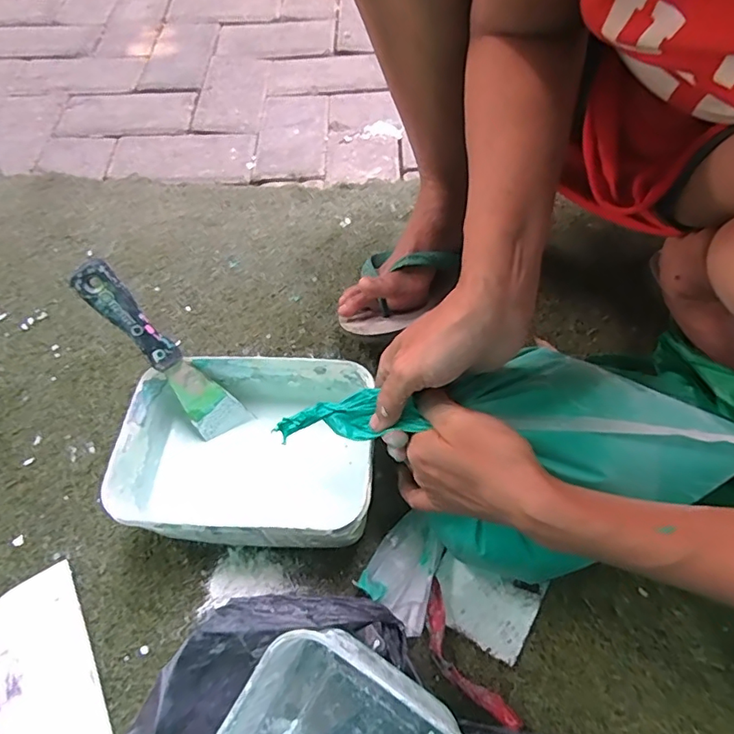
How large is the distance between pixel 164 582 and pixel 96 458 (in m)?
0.14

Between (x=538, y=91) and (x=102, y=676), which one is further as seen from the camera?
(x=102, y=676)

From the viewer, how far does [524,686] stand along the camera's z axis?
36.8 centimetres

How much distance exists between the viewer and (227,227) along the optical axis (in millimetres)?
641

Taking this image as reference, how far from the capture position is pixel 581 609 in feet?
1.29

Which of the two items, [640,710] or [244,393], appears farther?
[244,393]

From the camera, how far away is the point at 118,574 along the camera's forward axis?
426mm

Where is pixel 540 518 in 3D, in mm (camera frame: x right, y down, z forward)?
(94, 82, 281)

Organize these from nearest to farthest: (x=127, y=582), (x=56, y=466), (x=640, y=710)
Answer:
(x=640, y=710), (x=127, y=582), (x=56, y=466)

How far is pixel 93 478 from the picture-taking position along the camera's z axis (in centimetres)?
47.3

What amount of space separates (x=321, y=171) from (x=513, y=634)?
1.954 ft

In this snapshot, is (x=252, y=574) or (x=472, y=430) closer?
(x=472, y=430)

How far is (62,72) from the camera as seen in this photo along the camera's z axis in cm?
85.5

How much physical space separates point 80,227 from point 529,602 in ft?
2.13

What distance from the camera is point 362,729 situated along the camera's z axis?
278mm

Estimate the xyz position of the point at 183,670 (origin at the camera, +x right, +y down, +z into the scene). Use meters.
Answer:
(-0.103, 0.171, 0.291)

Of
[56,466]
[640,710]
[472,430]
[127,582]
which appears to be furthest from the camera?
[56,466]

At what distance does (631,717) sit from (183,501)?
369 mm

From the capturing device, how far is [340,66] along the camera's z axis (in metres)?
0.85

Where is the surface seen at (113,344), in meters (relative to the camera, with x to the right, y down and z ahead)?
(-0.268, -0.024, 0.548)

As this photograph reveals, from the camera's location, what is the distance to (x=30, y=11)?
964 millimetres

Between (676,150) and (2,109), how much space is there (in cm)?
93.7

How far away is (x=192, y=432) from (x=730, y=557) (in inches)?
15.30
